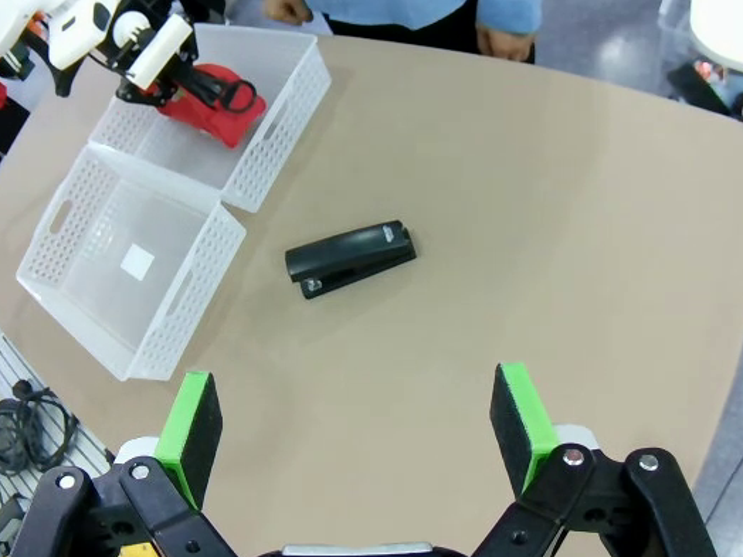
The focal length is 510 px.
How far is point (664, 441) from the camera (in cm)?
34.0
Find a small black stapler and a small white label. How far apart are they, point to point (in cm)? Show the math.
Small black stapler: at (323, 265), depth ≈ 46.4 cm
Small white label: at (138, 260), depth ≈ 61.9 cm
Difference across the image ≈ 24.6 cm
Depth difference = 61.9 − 46.4 = 15.5 cm
Distance = √(difference across the image² + depth difference²) = √(24.6² + 15.5²) = 29.1 cm
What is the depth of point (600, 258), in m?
0.420
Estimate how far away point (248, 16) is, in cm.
227.0
